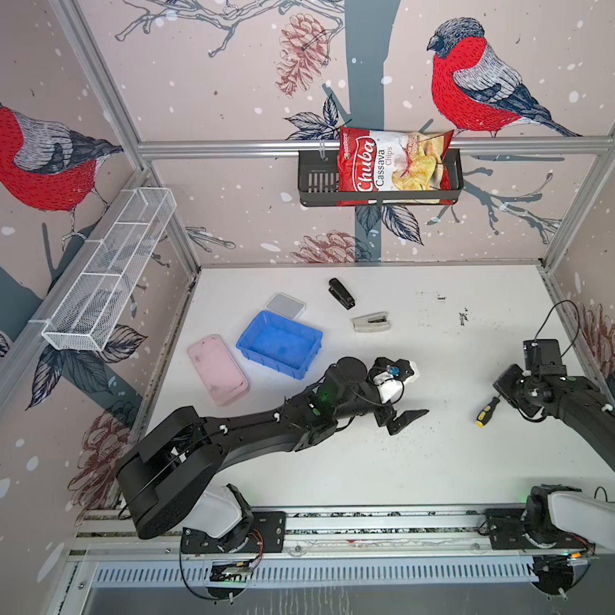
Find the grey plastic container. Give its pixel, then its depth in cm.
(284, 304), 111.2 cm
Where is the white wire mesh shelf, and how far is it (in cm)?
(79, 324), 69.9 cm
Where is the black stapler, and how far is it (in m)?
(336, 287), 1.125 m
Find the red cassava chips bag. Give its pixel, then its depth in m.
(370, 160), 0.890 m
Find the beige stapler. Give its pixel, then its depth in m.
(373, 322), 1.057 m
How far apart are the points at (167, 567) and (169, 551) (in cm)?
2.5
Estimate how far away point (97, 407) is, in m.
0.83
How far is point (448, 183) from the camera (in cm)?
91.4
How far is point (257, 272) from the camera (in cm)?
122.4
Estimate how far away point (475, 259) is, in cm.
127.4
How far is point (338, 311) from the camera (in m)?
1.12
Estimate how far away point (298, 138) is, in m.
0.96
